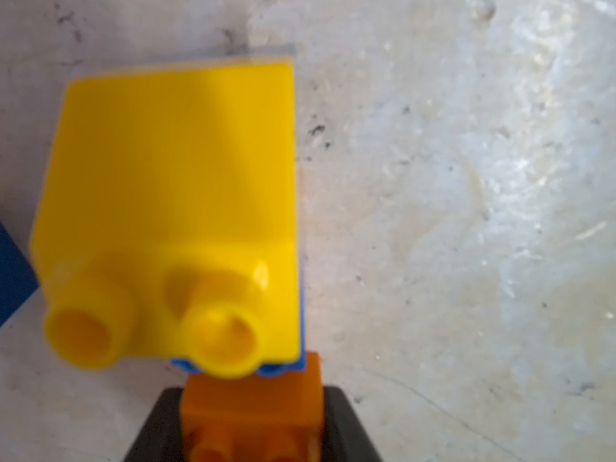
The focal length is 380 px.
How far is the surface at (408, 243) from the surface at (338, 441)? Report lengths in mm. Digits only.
56
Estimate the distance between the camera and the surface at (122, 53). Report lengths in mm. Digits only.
90
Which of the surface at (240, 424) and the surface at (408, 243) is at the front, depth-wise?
surface at (240, 424)
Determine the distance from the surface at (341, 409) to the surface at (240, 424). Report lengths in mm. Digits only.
23
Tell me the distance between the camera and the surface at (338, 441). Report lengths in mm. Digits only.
82
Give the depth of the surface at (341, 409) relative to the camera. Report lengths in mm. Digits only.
91
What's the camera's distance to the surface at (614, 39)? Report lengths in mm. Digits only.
95
